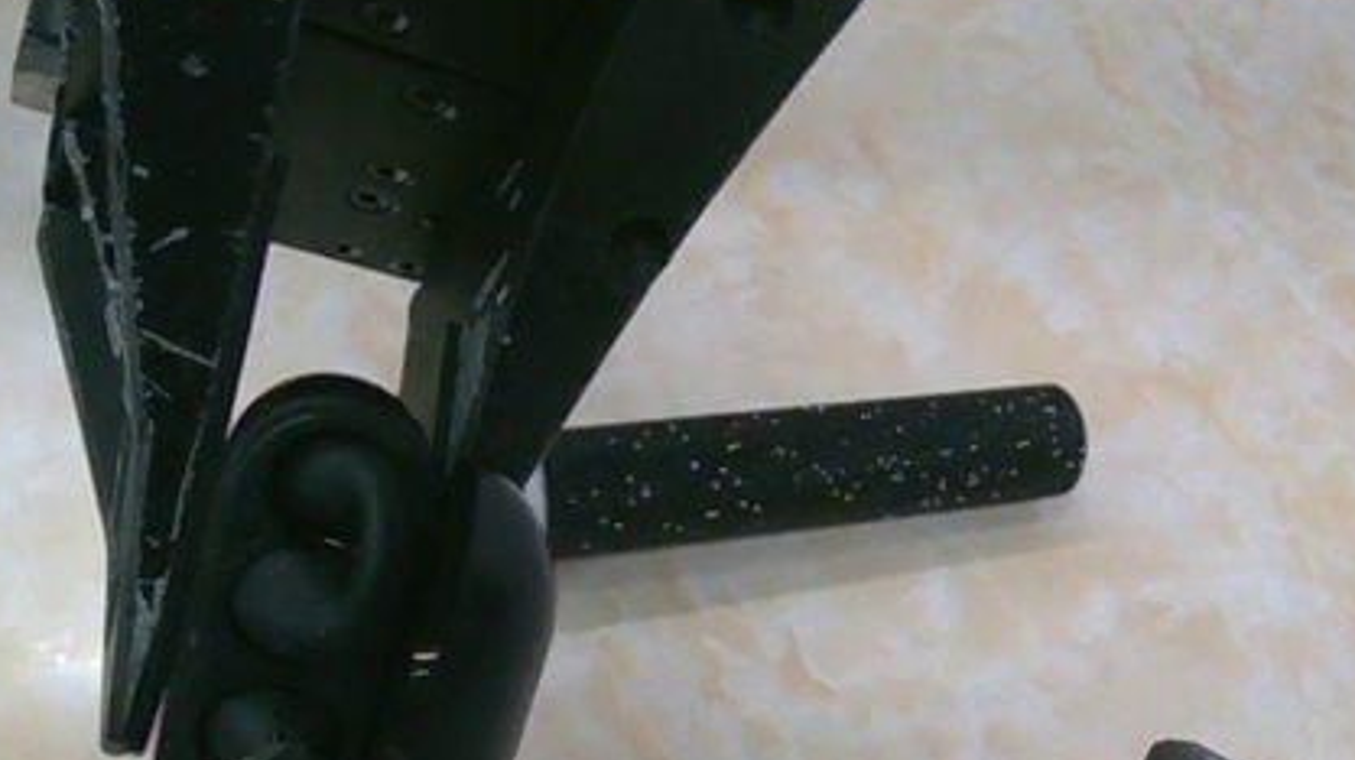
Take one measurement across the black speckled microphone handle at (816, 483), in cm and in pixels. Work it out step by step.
Actual span ≈ 3.8 cm
Edges: (809, 407), (821, 527)
Apparent span = √((821 − 809)² + (527 − 407)²) = 121 px
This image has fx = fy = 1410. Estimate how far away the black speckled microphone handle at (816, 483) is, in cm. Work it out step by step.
Distance from the camera = focal length × actual span ÷ apparent span = 1410 × 3.8 ÷ 121 = 44.3 cm
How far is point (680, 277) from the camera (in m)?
0.51
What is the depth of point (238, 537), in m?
0.15
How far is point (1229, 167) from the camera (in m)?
0.61
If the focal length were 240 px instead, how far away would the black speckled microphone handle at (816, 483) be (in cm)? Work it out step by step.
Distance from the camera = focal length × actual span ÷ apparent span = 240 × 3.8 ÷ 121 = 7.5 cm
